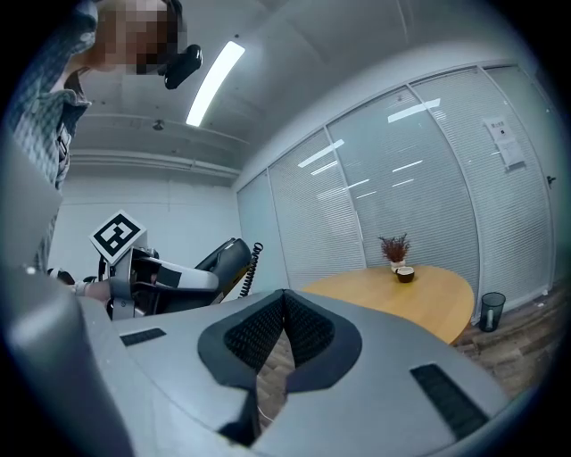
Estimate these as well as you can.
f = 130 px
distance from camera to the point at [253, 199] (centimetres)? 230.7
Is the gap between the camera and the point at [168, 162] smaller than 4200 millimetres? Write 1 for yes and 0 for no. 1
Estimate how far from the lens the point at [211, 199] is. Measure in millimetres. 2444
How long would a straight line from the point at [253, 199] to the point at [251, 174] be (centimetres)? 47.2
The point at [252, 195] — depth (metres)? 2.338
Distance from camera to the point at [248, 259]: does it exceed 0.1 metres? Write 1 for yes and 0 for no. 1
